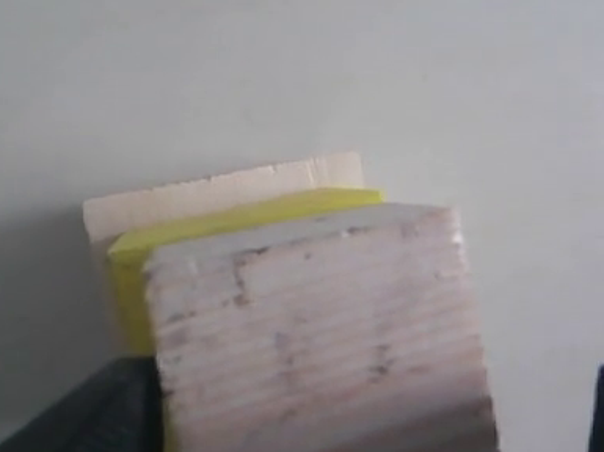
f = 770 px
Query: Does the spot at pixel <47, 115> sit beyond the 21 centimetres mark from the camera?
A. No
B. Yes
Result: B
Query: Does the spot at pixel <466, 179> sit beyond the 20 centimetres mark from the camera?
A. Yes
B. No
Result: A
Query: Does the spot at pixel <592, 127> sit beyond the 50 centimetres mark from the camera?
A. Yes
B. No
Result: B
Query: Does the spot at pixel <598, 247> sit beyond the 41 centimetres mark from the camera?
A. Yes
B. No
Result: B
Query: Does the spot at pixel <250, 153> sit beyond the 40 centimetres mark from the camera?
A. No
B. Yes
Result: A
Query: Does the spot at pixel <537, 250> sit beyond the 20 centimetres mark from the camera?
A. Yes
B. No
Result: A
